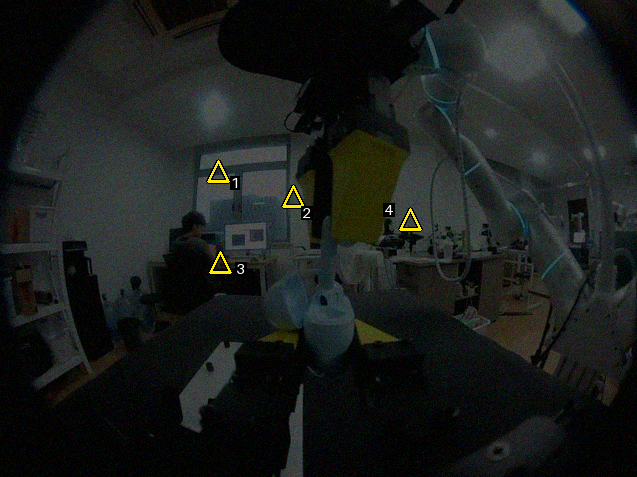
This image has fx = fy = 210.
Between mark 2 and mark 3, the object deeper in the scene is mark 2.
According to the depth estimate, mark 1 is 2.86 metres from the camera.
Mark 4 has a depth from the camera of 2.77 metres.
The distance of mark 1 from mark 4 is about 3.00 metres.
